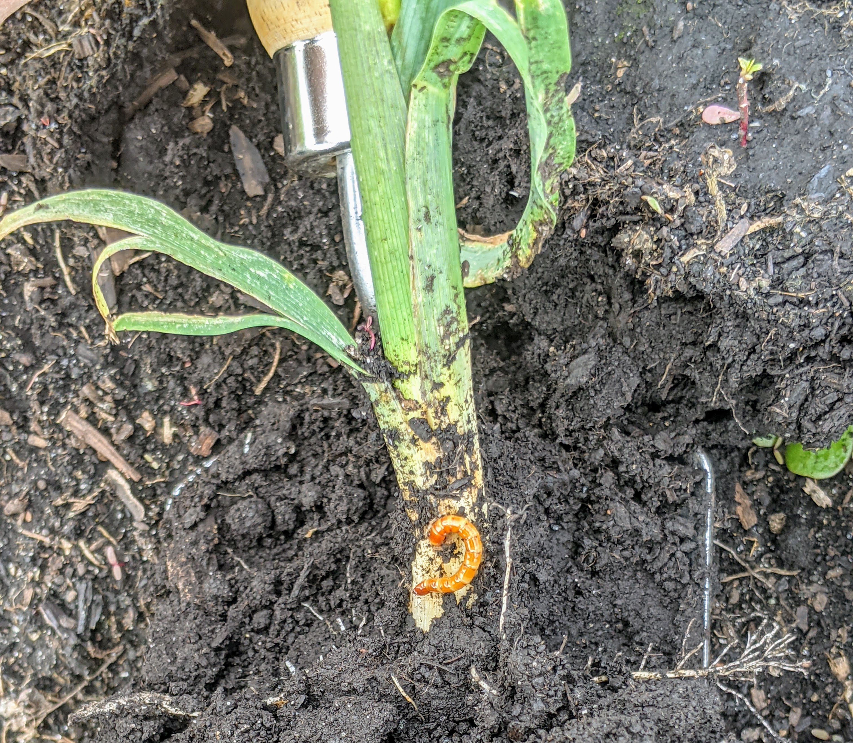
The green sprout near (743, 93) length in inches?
Approximately 0.7 inches
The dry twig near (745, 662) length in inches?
Approximately 1.4 inches
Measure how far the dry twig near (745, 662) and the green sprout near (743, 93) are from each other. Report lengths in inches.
Approximately 4.7 inches
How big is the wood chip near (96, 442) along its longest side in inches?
Approximately 1.0 inches
